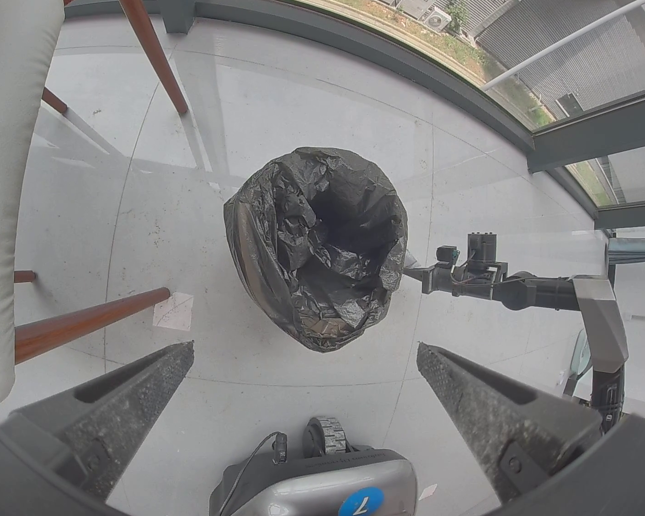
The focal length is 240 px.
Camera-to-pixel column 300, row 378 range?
Roughly 56.0 cm.
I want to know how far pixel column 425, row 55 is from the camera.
Roughly 58.7 cm.
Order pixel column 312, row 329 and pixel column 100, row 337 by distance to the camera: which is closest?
Pixel column 312, row 329.
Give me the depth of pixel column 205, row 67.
Roughly 42.8 cm.
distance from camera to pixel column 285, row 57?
Roughly 49.4 cm.
